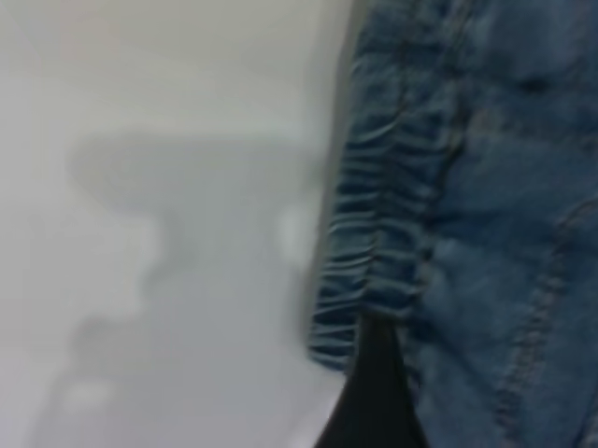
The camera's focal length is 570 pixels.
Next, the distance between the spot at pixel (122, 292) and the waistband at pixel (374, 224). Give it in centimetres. 10.0 cm
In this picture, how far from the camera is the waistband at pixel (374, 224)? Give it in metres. 0.228 m
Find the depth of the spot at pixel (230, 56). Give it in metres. 0.222 m
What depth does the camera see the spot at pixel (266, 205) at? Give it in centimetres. 22.6 cm
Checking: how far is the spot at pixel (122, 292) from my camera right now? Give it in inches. 8.5 in
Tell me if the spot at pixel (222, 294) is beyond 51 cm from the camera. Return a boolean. false
